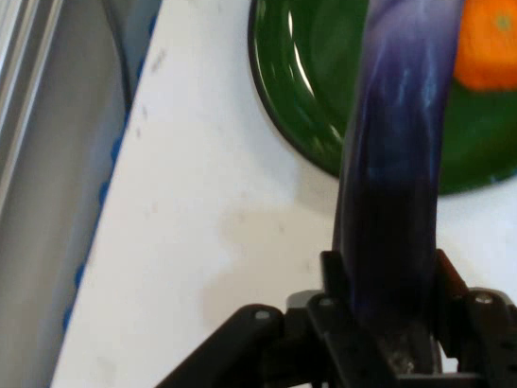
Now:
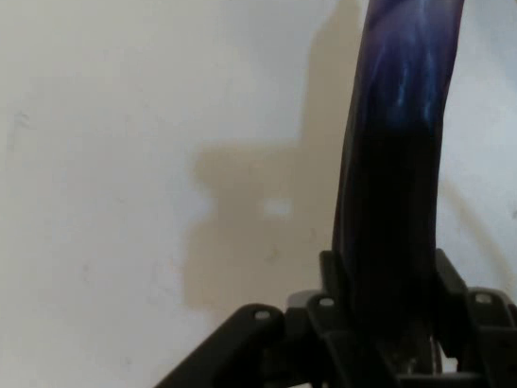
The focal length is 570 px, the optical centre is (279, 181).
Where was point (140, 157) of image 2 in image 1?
out of view
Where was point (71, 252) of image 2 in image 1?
out of view
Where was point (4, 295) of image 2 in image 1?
out of view
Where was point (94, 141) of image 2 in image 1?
out of view
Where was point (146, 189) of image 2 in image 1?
out of view
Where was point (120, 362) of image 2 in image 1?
out of view
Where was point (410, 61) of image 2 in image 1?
moved
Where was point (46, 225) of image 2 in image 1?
out of view
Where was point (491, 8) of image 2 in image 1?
out of view
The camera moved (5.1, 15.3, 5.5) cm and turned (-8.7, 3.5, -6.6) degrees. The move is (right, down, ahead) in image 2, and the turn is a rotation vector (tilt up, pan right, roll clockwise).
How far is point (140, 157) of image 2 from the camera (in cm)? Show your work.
Same point in image 1: out of view, so can't triangulate
Depth by eye ≈ 34.6 cm
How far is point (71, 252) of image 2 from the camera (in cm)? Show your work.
Same point in image 1: out of view, so can't triangulate
Depth by eye ≈ 35.8 cm
